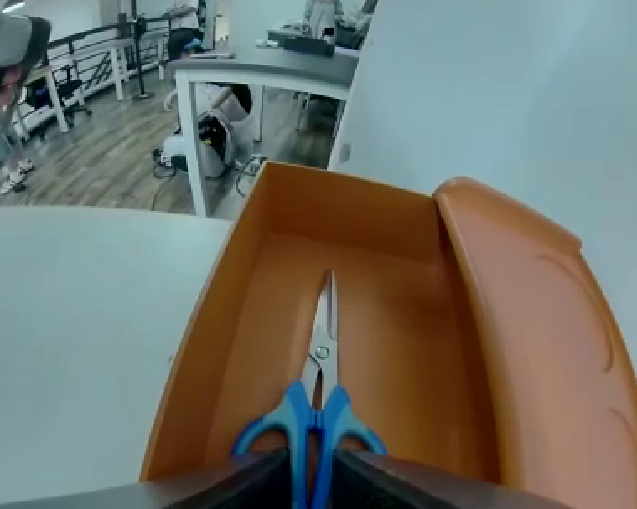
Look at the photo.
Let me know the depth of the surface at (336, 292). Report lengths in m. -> 0.162 m
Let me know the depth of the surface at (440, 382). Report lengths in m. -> 0.131 m
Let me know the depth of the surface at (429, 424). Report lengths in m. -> 0.114 m
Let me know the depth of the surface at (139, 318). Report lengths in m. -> 0.137 m
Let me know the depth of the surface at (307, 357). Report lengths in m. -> 0.128 m
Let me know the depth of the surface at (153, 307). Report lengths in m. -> 0.145 m
